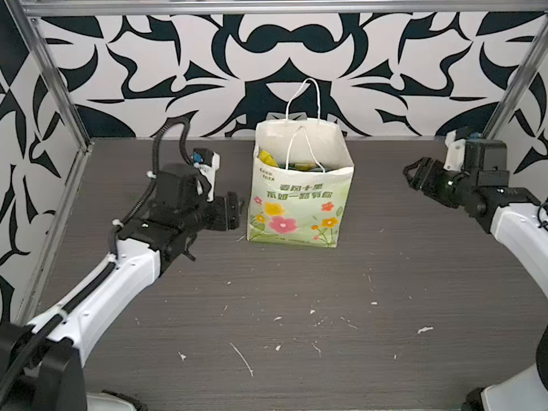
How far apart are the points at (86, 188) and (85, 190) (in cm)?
0.8
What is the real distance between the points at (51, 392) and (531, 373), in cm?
56.3
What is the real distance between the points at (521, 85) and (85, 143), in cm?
121.5
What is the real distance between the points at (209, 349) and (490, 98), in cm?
97.2
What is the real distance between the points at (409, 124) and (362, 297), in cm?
57.1
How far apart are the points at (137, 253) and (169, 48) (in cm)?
65.0
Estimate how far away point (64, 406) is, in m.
0.437
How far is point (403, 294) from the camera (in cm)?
94.0
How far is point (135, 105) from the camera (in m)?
1.196
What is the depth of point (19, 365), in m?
0.475
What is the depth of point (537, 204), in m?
0.618
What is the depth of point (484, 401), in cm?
65.6
